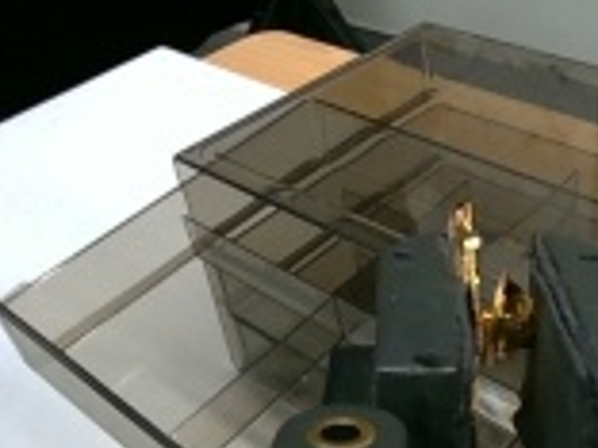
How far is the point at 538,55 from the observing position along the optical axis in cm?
30.8

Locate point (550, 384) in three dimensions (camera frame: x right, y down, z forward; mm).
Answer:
(27, 17, 85)

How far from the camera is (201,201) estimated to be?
28.8 cm

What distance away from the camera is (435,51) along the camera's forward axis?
1.130ft

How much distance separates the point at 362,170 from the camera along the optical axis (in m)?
0.336

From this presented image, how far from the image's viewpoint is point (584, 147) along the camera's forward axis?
30.5cm

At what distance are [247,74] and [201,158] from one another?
1.140 feet

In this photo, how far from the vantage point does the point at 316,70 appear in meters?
0.613

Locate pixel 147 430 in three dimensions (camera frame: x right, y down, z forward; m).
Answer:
(-0.035, 0.050, 0.205)

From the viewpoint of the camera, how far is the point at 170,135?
52.4 cm

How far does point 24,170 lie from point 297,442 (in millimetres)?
480

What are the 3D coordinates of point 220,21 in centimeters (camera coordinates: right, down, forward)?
(-13.5, -36.5, 154.7)

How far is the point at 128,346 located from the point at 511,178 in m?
0.161

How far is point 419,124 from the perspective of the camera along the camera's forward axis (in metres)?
0.357

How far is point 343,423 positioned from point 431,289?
0.082ft

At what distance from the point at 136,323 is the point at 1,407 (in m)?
0.103

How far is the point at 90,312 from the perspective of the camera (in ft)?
0.897

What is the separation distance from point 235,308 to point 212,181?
0.056 m
